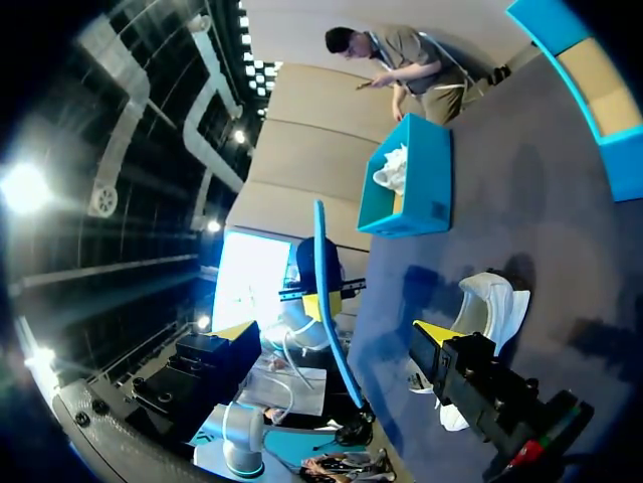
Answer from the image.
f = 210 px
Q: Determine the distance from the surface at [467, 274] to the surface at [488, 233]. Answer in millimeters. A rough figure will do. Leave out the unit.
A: 97
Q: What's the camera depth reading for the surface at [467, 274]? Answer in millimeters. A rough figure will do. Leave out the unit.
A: 381
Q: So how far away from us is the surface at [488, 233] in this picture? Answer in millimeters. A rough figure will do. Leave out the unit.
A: 336
